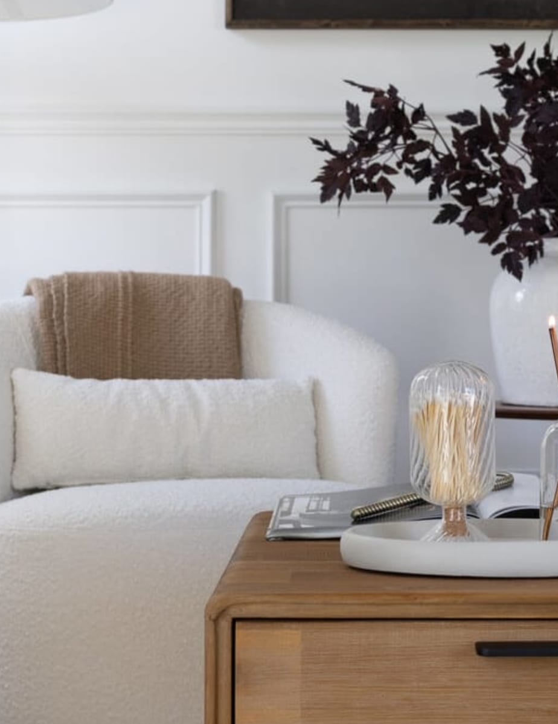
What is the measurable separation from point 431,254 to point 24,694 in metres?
1.36

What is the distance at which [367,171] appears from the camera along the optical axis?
8.14 feet

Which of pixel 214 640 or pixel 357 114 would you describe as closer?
pixel 214 640

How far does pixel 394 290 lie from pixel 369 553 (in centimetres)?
188

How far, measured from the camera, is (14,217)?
10.4 ft

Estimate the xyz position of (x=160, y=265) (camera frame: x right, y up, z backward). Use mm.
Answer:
(-259, 211, -3174)

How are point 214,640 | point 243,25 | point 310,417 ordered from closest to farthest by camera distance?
1. point 214,640
2. point 310,417
3. point 243,25

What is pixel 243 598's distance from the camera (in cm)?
125

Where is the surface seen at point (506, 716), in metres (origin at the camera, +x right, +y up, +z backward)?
(0.19, -0.30, -1.25)

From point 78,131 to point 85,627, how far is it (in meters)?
1.31

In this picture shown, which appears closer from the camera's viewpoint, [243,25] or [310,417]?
[310,417]

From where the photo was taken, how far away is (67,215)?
3.17 m

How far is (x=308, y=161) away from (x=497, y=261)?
477 mm

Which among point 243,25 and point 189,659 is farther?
point 243,25

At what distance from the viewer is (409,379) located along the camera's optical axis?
321cm

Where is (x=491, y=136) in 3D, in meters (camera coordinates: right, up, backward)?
(0.36, 0.39, -2.44)

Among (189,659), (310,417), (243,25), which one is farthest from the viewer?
(243,25)

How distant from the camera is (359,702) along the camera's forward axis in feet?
4.11

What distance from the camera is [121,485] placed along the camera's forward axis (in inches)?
92.3

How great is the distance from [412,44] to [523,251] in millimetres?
903

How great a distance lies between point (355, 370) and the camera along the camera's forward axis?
2.61 m

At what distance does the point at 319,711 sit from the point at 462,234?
2.03 meters

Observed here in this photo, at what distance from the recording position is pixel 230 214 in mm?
3170
